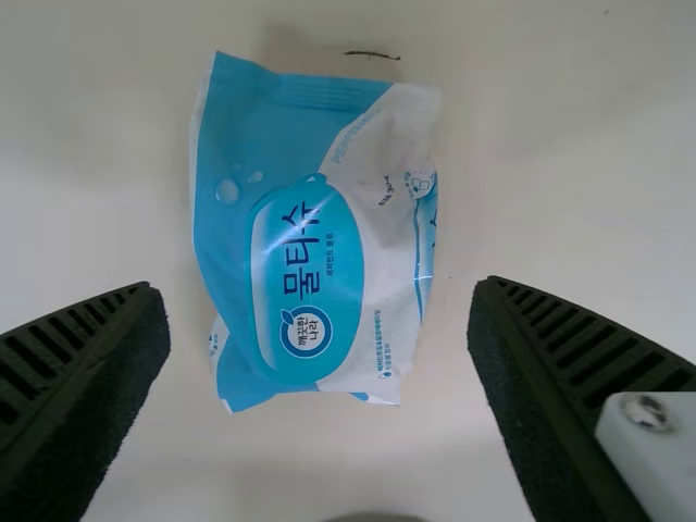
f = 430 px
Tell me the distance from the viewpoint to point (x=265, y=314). 14.5 cm
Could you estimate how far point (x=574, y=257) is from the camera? 20.4 cm
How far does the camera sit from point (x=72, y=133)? 17.5 cm
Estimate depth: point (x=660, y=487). 5.4 cm
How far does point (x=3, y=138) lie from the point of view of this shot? 17.4 cm
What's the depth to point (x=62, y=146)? 17.6 cm
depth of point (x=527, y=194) 19.3 cm
